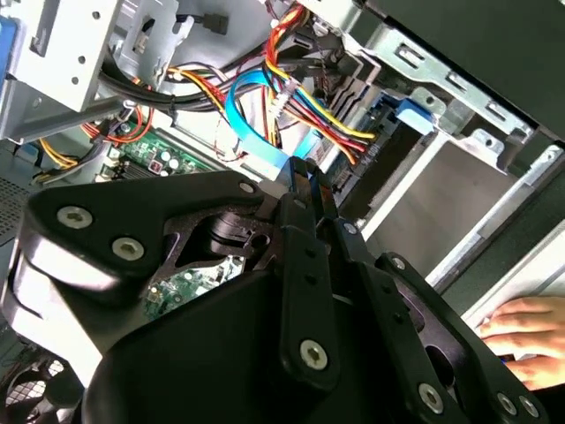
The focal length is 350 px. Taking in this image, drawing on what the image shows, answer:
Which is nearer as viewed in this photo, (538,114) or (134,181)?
(134,181)

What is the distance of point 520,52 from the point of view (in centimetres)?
13.5

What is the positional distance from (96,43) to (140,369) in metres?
0.15

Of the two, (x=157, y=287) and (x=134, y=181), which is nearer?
(x=134, y=181)

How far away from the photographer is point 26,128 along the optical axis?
0.613 feet

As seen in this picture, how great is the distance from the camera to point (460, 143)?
7.36 inches

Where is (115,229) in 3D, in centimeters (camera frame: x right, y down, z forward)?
(-3.4, 0.4, 7.2)

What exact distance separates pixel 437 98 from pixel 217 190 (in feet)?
0.37

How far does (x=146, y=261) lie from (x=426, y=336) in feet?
0.28

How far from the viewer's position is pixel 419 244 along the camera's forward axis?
0.825 ft

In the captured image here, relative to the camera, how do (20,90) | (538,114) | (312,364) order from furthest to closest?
(20,90)
(538,114)
(312,364)

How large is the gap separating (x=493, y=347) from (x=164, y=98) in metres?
0.41

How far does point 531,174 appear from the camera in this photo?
0.525 ft

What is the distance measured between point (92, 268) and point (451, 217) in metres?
0.22

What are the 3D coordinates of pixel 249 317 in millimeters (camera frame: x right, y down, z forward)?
(-7, 23, 76)

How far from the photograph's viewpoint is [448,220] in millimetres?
233

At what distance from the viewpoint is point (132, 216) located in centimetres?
7.8

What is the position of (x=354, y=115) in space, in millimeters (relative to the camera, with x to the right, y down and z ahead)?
(37, -47, 174)

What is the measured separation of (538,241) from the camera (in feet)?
0.55

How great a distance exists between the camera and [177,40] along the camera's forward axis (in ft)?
0.80

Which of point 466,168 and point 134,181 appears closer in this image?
point 134,181

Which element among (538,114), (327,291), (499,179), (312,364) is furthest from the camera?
(499,179)

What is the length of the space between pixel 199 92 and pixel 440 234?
203 millimetres
